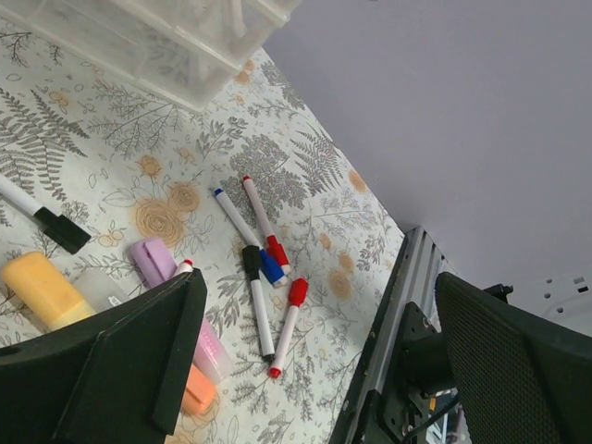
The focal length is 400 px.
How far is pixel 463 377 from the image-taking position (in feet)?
0.373

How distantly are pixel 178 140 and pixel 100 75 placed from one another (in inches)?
3.27

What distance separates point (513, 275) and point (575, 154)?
23.7 centimetres

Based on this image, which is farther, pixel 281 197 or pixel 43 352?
pixel 281 197

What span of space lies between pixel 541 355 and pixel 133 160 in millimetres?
335

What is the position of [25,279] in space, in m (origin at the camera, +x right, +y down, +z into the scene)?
(-0.150, 0.032, 0.229)

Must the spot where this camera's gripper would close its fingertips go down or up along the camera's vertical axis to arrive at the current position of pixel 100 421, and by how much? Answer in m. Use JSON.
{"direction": "down", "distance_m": 0.020}

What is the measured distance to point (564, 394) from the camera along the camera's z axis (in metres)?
0.065

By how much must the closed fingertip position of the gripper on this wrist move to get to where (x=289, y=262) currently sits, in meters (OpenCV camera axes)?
(-0.015, 0.022, 0.269)

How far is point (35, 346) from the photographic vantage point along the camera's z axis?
8.0 centimetres

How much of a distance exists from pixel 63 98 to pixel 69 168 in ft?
0.217

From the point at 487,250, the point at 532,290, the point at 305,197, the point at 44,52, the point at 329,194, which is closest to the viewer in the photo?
the point at 44,52

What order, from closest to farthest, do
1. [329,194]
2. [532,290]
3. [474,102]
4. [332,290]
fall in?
[532,290] → [332,290] → [329,194] → [474,102]

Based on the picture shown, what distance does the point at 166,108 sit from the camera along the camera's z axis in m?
0.401

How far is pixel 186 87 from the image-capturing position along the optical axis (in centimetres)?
40.0

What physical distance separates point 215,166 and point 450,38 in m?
0.414

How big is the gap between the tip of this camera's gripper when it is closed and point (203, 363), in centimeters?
17.4

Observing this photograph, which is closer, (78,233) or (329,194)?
(78,233)

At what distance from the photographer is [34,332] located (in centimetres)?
23.4

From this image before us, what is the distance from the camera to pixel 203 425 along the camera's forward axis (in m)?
0.274

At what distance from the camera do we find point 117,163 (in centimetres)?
32.9

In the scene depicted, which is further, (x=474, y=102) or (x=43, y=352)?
(x=474, y=102)

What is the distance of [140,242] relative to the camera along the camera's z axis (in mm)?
295

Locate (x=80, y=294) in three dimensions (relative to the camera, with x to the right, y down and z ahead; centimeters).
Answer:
(-12.9, 4.4, 24.6)

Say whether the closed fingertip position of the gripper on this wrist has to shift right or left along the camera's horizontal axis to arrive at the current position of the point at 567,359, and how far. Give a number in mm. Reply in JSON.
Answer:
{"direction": "right", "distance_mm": 39}

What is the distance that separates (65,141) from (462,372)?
1.017 ft

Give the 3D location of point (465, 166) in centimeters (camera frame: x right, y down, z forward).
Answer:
(28.6, -9.3, 65.2)
